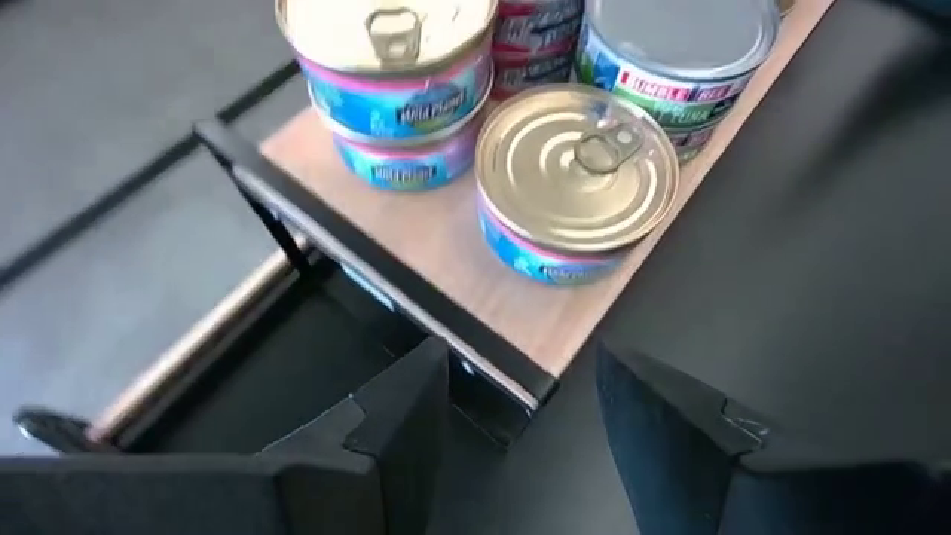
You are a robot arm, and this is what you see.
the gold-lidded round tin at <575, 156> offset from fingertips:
right: 28 mm, then up: 33 mm, then forward: 102 mm
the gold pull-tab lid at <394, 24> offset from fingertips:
left: 43 mm, then up: 82 mm, then forward: 106 mm
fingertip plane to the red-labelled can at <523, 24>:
158 mm
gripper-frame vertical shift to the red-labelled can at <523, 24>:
up: 88 mm
